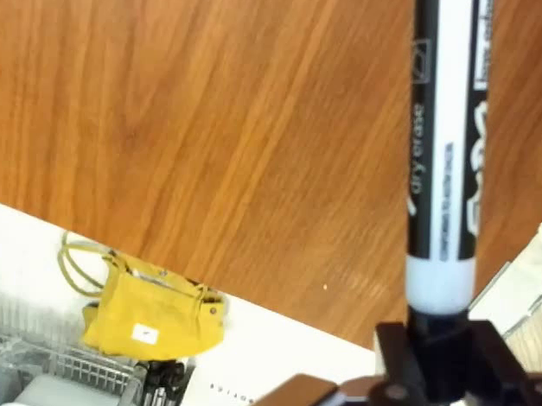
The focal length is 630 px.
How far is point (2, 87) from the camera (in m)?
0.283
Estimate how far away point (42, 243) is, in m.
1.260
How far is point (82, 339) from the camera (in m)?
1.319
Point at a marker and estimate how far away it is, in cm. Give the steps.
Position in the image: (431, 202)
Edges: (409, 145), (484, 150)
Span in pixels = sqrt((484 - 409)^2 + (150 - 145)^2) = 75 px
Physical span: about 1.6 cm
Depth = focal length * physical span / span in pixels = 630 * 1.6 / 75 = 13.4 cm
